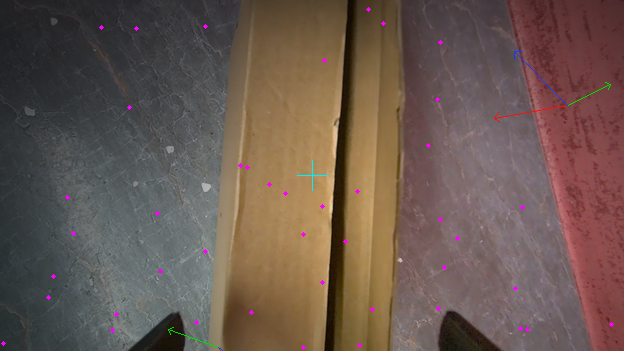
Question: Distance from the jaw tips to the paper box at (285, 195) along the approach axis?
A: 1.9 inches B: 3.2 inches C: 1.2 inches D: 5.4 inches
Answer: A

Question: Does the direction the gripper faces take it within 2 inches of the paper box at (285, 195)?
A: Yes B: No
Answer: A

